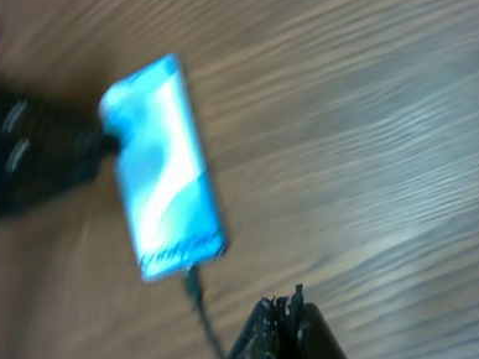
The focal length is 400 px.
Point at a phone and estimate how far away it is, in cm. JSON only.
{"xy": [177, 232], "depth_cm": 29.4}
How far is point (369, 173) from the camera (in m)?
0.26
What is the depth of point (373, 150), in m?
0.26
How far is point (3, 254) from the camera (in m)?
0.37
